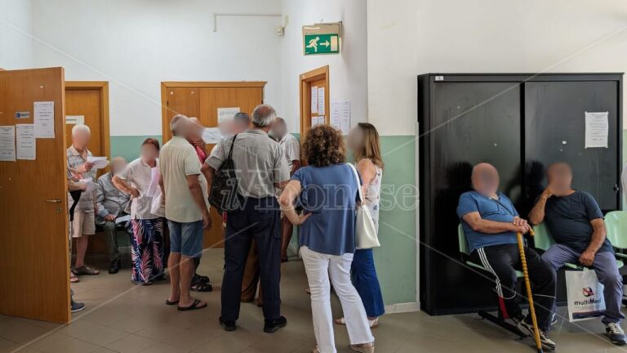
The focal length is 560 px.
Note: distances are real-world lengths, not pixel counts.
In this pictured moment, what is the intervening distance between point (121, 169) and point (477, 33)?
3.68 m

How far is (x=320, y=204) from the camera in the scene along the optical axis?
324 cm

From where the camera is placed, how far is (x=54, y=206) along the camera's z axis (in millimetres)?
4078

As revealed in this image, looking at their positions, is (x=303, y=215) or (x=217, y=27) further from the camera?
(x=217, y=27)

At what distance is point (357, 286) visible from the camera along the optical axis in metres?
3.88

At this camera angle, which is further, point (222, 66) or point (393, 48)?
point (222, 66)

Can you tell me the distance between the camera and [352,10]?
447cm

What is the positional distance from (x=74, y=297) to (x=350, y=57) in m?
3.12

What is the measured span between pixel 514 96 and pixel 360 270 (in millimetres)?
1808

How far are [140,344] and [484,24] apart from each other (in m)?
3.47

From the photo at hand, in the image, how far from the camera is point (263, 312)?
4043 mm

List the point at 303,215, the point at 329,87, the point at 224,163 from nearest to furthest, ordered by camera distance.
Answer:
the point at 303,215, the point at 224,163, the point at 329,87

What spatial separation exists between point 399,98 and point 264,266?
1613mm

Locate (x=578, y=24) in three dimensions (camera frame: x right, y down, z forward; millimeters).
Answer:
(2166, -1245, 4547)

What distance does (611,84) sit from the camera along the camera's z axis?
4.35 m

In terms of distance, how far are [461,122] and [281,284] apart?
2.18 meters

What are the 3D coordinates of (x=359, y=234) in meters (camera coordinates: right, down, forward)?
(0.29, 0.36, 3.50)

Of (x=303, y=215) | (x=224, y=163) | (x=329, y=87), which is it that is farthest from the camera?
(x=329, y=87)

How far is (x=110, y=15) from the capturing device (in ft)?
21.5

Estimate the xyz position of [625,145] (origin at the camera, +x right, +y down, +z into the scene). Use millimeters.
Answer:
(2657, -267, 4730)

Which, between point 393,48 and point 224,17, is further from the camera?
point 224,17

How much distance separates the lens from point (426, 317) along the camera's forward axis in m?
4.21

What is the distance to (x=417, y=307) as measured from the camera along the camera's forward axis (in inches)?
171
